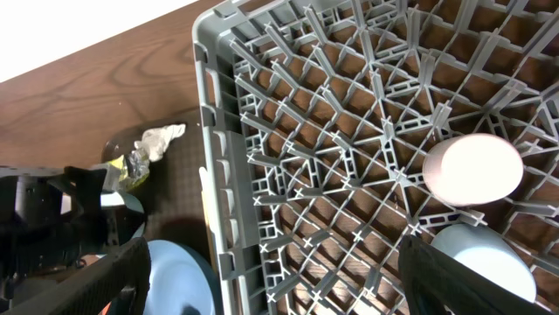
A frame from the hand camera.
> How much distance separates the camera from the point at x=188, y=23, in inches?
Approximately 21.0 inches.
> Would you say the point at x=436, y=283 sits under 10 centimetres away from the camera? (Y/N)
Y.
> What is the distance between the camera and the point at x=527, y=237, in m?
Around 0.297 metres.
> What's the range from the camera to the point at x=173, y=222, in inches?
About 19.2 inches from the camera.
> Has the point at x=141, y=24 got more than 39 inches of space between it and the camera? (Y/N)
N.
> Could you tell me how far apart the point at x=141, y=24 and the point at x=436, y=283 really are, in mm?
roughly 681 millimetres
